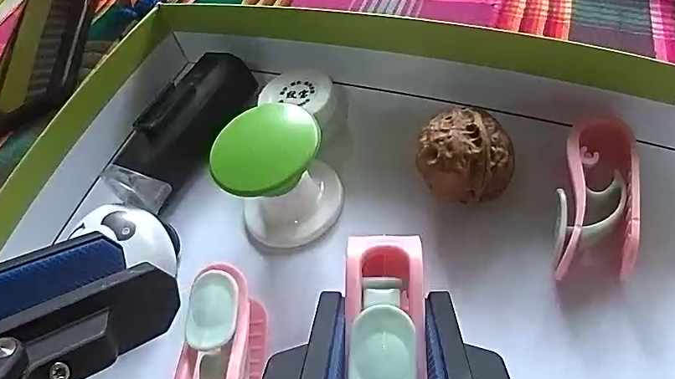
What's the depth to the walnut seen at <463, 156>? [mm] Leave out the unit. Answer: 137
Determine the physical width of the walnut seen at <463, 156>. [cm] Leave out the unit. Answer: 2.8
